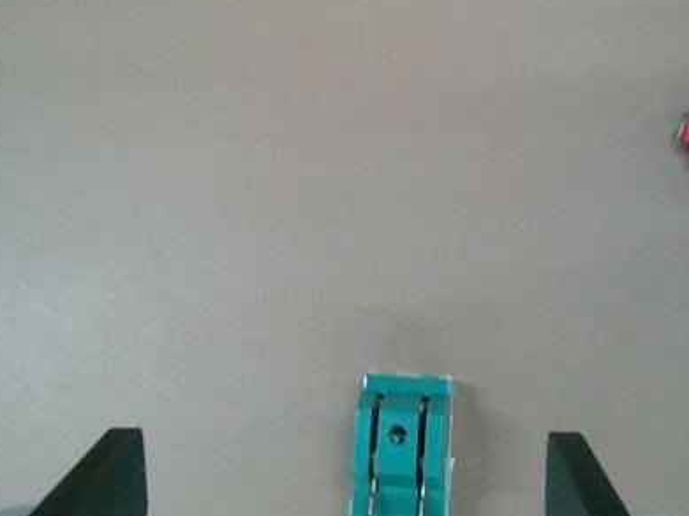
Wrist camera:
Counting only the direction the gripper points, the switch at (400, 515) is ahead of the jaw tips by five inches.
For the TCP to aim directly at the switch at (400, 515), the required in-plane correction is one inch to the right and three inches down.
